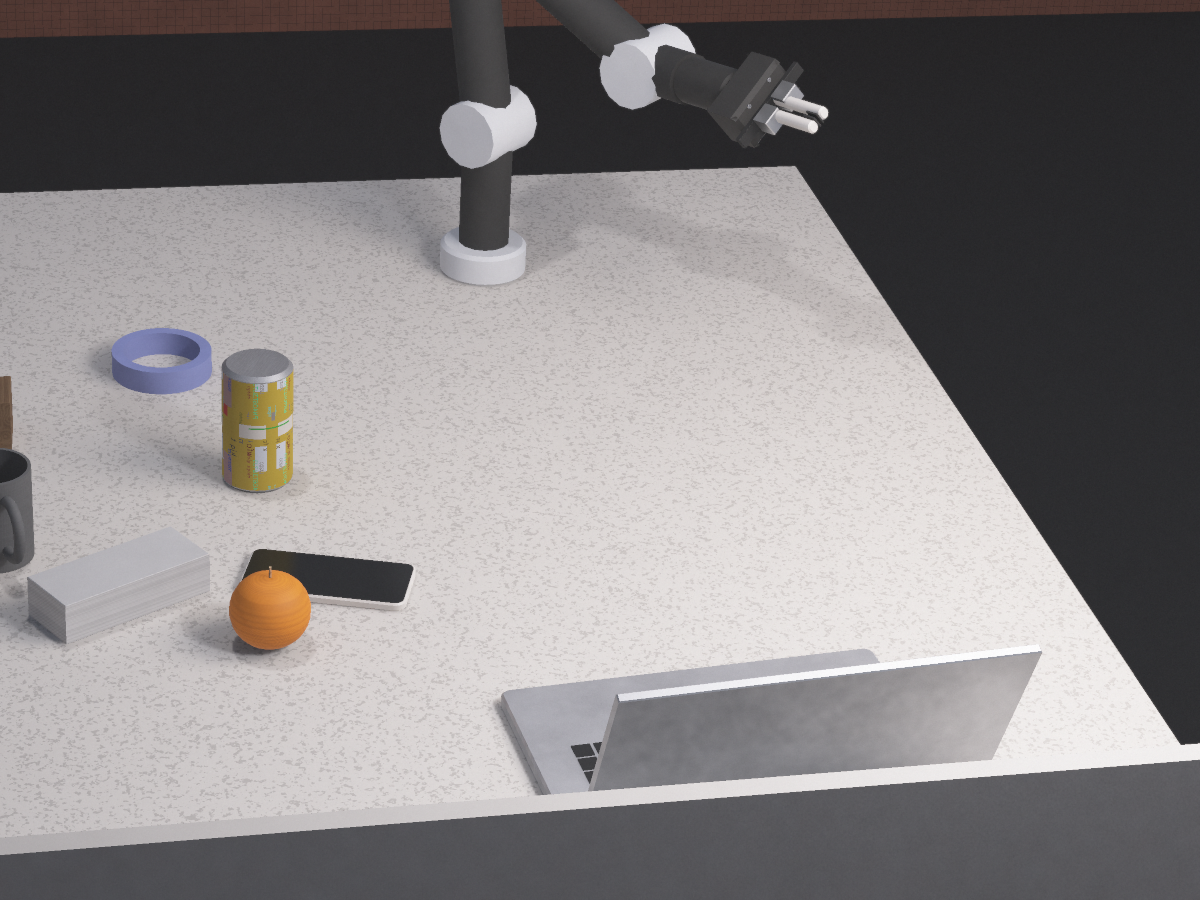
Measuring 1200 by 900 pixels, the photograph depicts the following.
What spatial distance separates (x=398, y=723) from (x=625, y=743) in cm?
32.5

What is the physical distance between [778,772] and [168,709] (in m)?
0.525

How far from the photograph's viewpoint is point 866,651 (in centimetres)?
259.6

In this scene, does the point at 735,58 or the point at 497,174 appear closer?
the point at 497,174

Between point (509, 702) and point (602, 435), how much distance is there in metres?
0.504

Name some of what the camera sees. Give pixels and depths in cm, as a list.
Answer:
- phone [341,578]: 266.1 cm
- laptop [769,718]: 223.6 cm

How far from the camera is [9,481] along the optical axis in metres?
2.616

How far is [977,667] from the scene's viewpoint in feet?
7.393

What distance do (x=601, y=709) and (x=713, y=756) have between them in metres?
0.249

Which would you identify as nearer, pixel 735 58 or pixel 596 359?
pixel 596 359

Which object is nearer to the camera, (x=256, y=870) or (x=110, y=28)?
(x=256, y=870)

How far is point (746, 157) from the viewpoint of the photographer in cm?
587.1

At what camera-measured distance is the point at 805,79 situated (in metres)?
6.253

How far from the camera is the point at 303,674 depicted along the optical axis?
99.86 inches

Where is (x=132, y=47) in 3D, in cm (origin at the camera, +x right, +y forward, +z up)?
(-96.6, 620.0, 83.2)

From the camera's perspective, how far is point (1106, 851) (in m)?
2.241

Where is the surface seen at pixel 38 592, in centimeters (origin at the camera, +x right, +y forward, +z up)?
(-48.1, 256.8, -12.2)

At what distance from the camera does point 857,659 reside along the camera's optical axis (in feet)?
8.477
